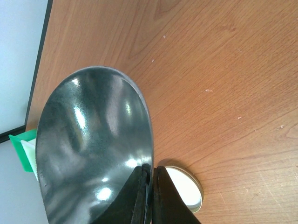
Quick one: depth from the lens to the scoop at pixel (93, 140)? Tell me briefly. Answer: I'd say 6 inches.
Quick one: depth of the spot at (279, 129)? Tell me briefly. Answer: I'd say 7 inches.
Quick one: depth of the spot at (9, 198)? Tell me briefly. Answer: I'd say 26 inches.
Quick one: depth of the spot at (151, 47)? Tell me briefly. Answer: I'd say 9 inches.
